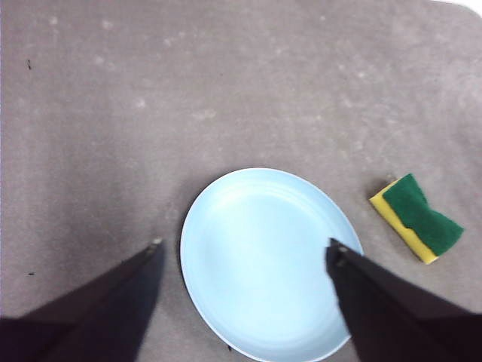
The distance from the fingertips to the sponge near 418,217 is 36.4cm.
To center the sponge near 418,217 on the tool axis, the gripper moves 20.9cm right and 11.8cm down.
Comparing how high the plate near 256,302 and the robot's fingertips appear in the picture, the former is lower.
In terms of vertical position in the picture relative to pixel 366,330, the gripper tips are further up.
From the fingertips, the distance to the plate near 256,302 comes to 23.4cm.
